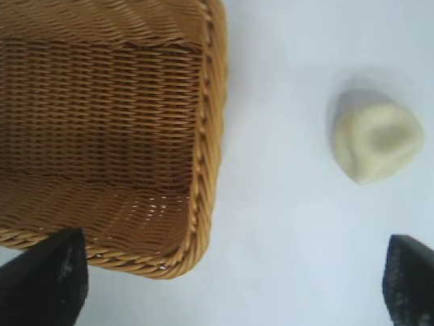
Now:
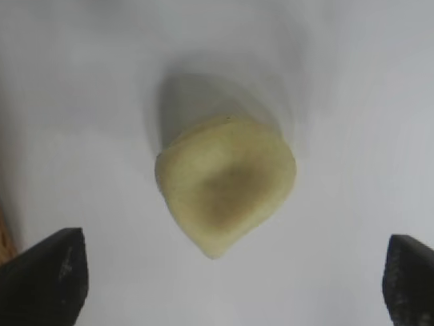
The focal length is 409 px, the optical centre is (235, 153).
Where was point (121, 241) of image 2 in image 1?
[284, 176]
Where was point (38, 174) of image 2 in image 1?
[246, 120]
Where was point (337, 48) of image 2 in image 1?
out of view
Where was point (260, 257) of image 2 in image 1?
[378, 207]
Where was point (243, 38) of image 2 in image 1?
[403, 61]
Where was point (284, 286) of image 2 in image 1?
[390, 232]
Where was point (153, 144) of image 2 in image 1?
[327, 115]
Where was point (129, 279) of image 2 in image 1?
[280, 205]
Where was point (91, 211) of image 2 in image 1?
[271, 152]
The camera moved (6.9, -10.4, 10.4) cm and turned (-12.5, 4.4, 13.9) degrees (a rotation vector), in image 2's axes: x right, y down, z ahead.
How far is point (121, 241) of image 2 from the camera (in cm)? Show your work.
In image 1: (284, 176)
Lens distortion: small
Without the rotation = (284, 176) rotated by (12.5, -4.4, -13.9) degrees = (246, 78)
Parallax in y = 78 − 241 = -163 px
Pixels from centre = 78 − 153 = -75 px
Depth = (focal length × move down − pixels from centre × move ahead) / parallax = (409 × (-10.4) − (-75) × 10.4) / (-163) = (-4253.6 − (-780)) / (-163) = -3473.6 / (-163) = 21.3 cm
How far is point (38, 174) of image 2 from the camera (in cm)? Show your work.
In image 1: (246, 120)
Lens distortion: small
Without the rotation = (246, 120) rotated by (12.5, -4.4, -13.9) degrees = (195, 30)
Parallax in x = 195 − 38 = 157 px
Pixels from centre = 195 − 235 = -40 px
Depth = (focal length × move right − pixels from centre × move ahead) / parallax = (409 × 6.9 − (-40) × 10.4) / 157 = (2822.1 − (-416)) / 157 = 3238.1 / 157 = 20.6 cm
